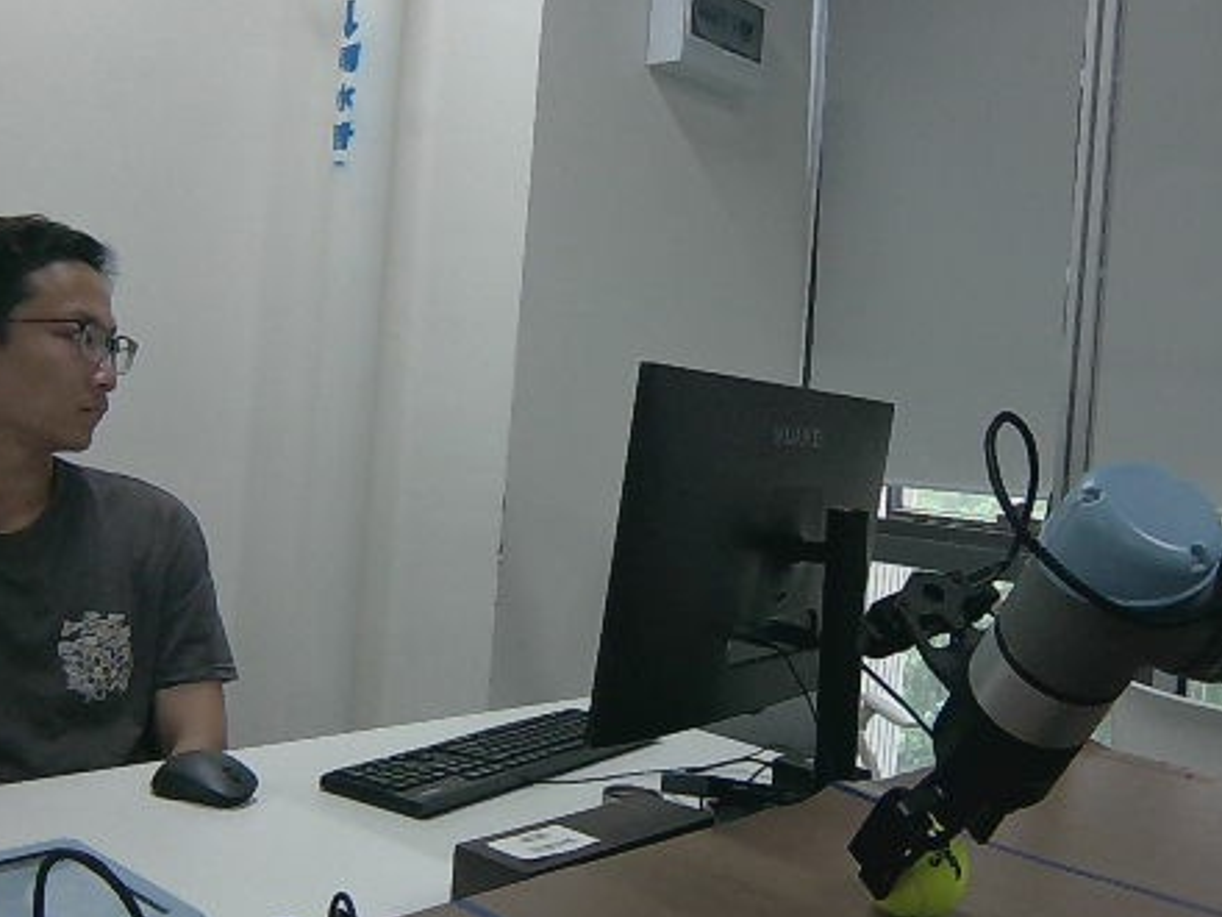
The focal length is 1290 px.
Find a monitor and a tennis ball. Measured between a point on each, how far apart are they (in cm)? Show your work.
Monitor: at (751, 476), depth ≈ 118.3 cm
Tennis ball: at (934, 885), depth ≈ 79.6 cm
Gap across the image ≈ 25.6 cm
Depth gap = 118.3 - 79.6 = 38.7 cm
Total distance = sqrt(gap across the image^2 + depth gap^2) = sqrt(25.6^2 + 38.7^2) = 46.4 cm
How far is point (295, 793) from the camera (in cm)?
128.2
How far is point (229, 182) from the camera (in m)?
2.50
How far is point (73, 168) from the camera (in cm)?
228.2
